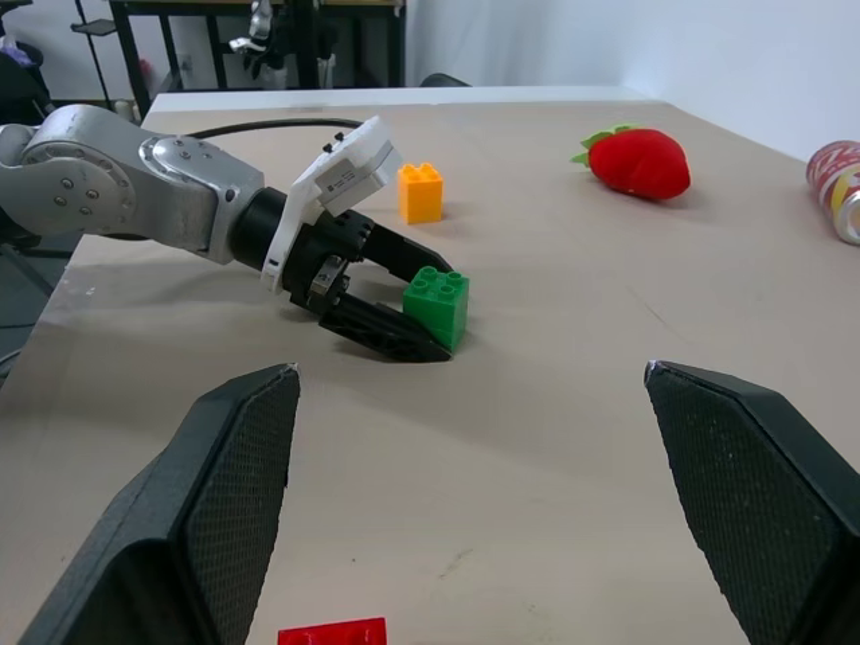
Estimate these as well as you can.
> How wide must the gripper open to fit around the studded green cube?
1.5 in.
